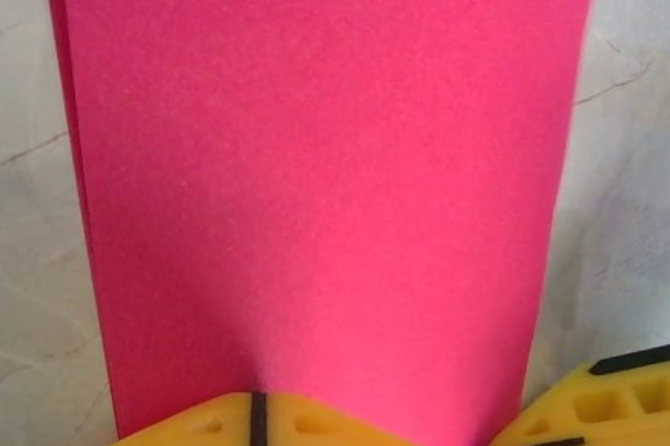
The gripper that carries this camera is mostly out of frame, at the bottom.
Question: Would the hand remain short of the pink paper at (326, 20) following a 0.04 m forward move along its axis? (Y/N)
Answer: N

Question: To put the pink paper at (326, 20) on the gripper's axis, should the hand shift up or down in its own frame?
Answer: up

